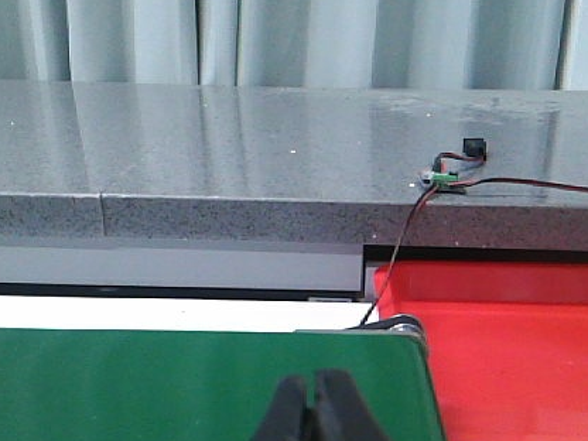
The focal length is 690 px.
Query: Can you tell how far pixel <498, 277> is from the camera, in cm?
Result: 59.2 cm.
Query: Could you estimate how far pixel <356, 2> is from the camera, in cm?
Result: 111.1 cm.
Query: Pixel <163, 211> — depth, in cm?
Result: 58.5 cm.
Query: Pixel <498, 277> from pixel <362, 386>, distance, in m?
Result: 0.274 m.
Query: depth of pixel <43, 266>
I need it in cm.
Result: 62.6 cm.
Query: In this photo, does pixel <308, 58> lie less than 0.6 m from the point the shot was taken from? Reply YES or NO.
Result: NO.
